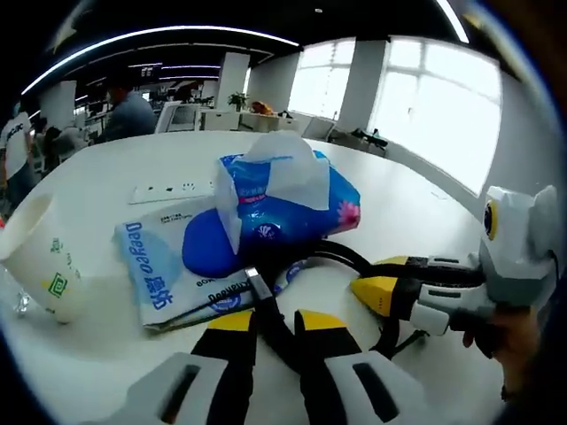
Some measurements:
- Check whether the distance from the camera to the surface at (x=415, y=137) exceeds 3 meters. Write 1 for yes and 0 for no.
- 0
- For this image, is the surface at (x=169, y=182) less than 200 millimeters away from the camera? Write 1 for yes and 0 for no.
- 0
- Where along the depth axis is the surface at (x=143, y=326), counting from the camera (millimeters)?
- 82 millimeters
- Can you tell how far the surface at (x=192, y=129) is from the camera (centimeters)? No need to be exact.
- 200 centimeters
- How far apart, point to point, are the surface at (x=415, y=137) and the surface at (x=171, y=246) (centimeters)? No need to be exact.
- 247 centimeters
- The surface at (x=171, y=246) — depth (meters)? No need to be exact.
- 0.14 meters
